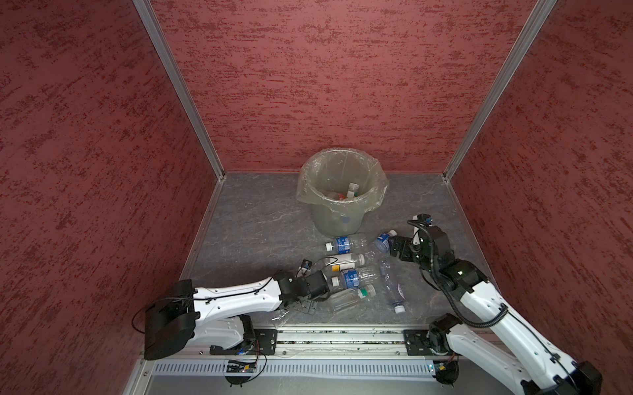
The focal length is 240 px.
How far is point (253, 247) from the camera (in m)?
0.979
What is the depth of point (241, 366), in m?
0.746
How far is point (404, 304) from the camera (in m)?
0.829
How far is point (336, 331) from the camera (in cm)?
79.2
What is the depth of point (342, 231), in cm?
96.3
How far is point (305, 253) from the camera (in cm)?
96.4
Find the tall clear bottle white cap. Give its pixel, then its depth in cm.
(395, 283), 88.5 cm
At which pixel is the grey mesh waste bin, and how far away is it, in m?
(340, 186), 1.021 m
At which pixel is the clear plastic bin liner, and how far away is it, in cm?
(345, 182), 101.0 cm
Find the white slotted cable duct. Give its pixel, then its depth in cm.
(291, 367), 72.5 cm
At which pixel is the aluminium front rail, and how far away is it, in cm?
(293, 341), 77.7 cm
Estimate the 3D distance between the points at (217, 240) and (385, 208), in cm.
75.0
